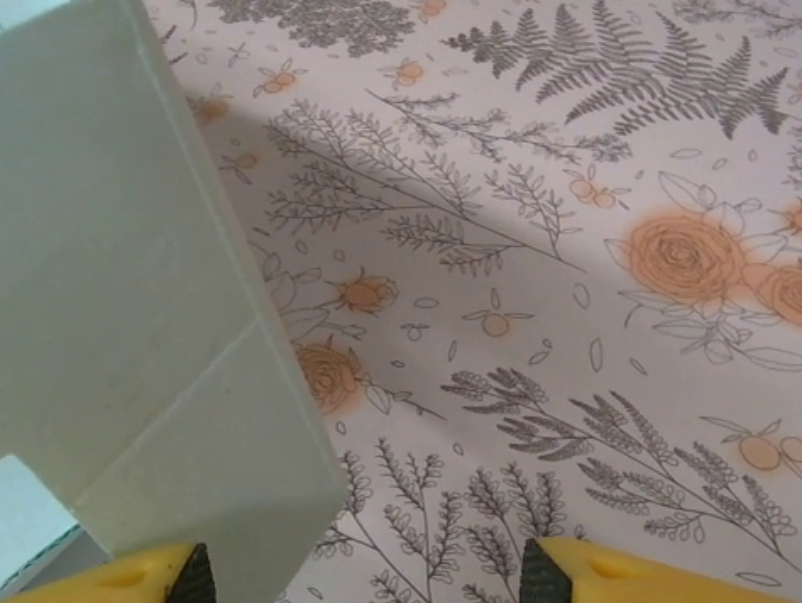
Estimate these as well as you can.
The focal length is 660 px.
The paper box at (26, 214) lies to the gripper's left.
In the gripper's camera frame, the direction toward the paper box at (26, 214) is up.
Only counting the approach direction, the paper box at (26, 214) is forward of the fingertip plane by 13 mm.
